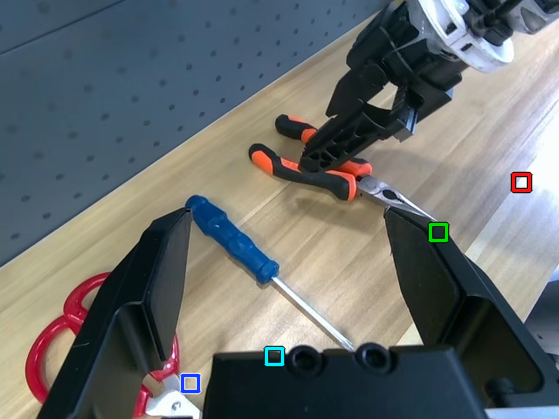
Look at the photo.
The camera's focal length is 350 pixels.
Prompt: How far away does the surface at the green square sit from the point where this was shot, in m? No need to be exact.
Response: The surface at the green square lies at roughly 0.10 m from the camera.

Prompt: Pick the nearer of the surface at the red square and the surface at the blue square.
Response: Looking at the surface at the red square and the surface at the blue square, the camera sits closer to the surface at the blue square.

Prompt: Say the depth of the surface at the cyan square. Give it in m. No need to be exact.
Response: Measured from the camera, the surface at the cyan square is 0.06 m away.

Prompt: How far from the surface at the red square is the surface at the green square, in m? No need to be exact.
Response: Straight-line distance, the surface at the green square to the surface at the red square: 0.26 m.

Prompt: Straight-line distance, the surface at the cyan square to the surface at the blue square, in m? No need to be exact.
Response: The distance of the surface at the cyan square from the surface at the blue square is about 0.19 m.

